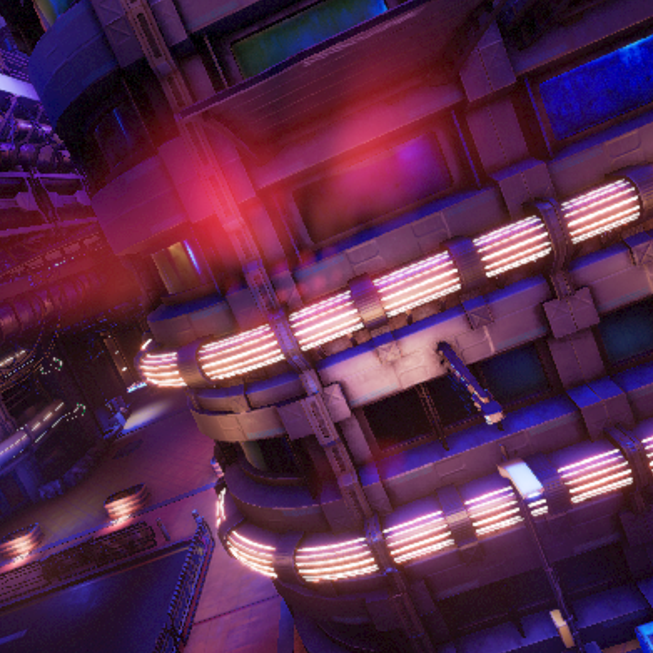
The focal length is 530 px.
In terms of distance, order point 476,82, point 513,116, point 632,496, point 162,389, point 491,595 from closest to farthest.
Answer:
point 476,82, point 513,116, point 632,496, point 491,595, point 162,389

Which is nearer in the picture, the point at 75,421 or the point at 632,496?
the point at 632,496

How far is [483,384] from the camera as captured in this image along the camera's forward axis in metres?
11.0

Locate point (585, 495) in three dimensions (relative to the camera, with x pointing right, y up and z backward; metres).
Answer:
(4.75, -3.06, -10.55)

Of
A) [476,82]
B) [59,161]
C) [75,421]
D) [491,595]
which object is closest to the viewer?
[476,82]

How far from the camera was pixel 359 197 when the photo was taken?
10539mm

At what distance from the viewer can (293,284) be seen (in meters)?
10.1

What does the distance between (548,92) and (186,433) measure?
30620mm

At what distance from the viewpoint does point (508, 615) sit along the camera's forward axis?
1291cm

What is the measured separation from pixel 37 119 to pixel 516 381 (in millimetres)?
19490

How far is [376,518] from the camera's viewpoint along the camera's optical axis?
11.1 metres

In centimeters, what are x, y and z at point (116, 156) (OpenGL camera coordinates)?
(-456, 371, -1100)

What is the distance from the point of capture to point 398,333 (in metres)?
10.6

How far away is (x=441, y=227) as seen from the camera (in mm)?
10026

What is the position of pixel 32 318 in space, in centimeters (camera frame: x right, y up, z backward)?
(-1508, 50, -2650)

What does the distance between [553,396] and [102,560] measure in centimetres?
2115

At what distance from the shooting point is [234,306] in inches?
399

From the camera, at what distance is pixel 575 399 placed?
1109 centimetres

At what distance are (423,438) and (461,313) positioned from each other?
2957mm

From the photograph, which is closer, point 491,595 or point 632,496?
point 632,496

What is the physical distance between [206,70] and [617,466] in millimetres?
10557

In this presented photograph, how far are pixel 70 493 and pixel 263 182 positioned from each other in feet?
100

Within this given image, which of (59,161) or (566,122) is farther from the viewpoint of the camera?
(59,161)
